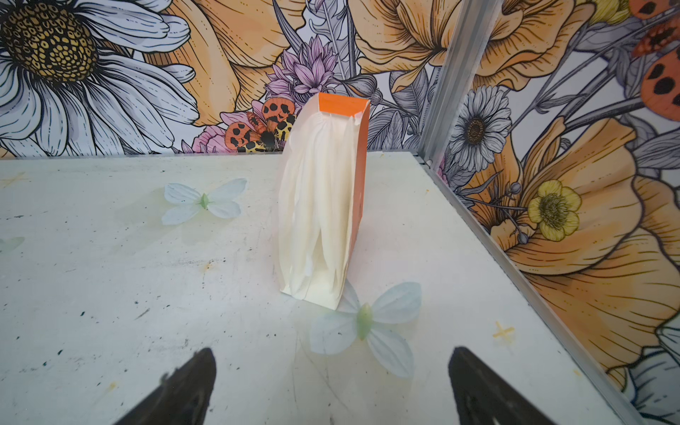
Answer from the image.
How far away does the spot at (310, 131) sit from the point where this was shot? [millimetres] 201 mm.
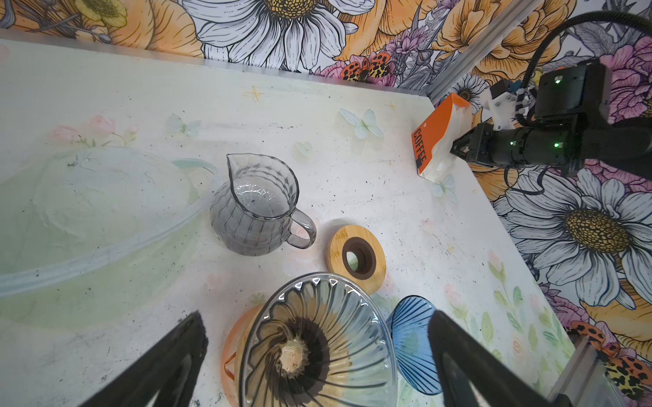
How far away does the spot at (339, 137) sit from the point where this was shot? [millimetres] 483 mm.
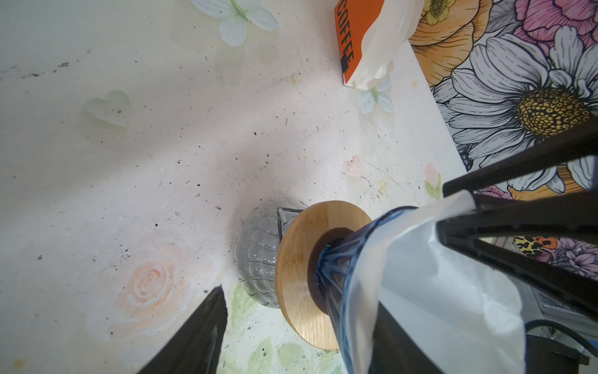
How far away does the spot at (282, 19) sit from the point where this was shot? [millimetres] 300 mm.
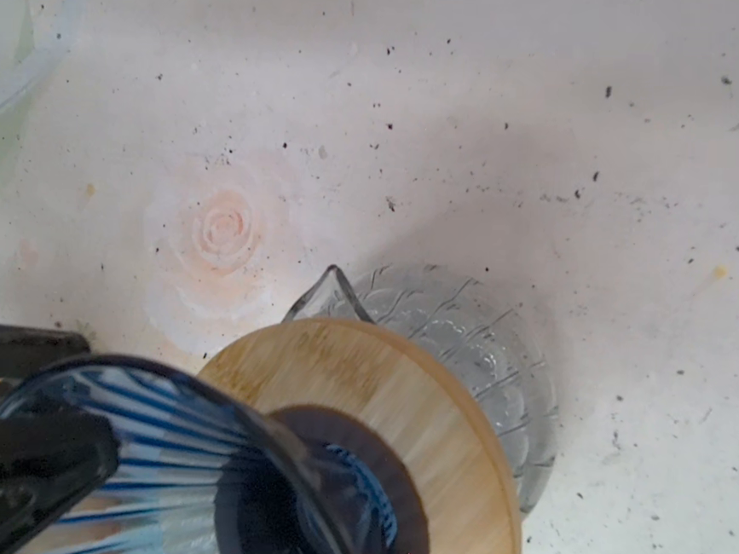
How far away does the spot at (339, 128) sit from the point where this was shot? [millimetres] 257 mm.
